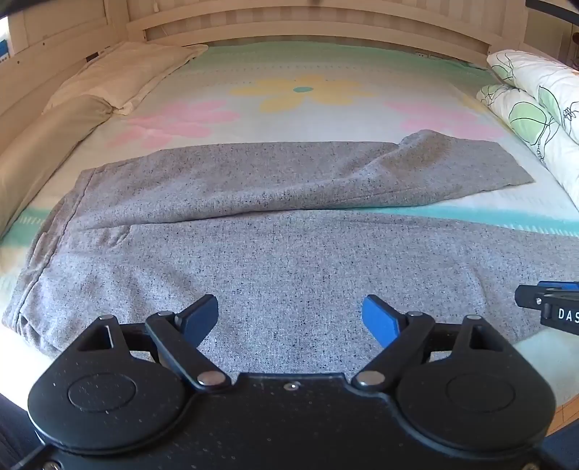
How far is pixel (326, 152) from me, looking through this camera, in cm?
37 cm

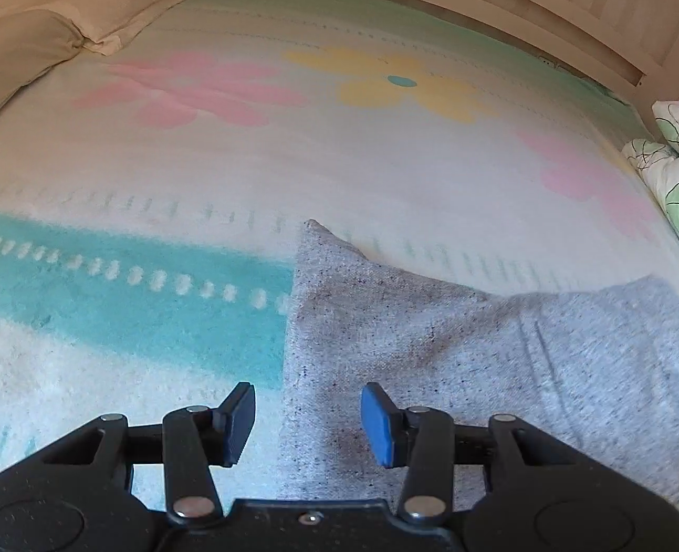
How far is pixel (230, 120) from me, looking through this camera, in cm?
39 cm

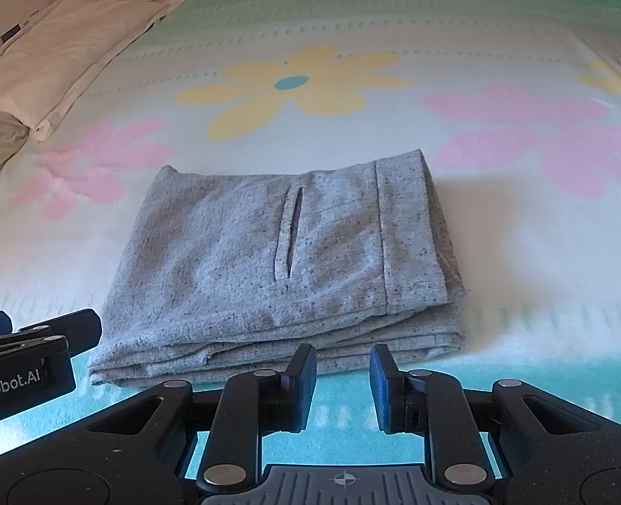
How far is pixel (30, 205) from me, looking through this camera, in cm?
53 cm

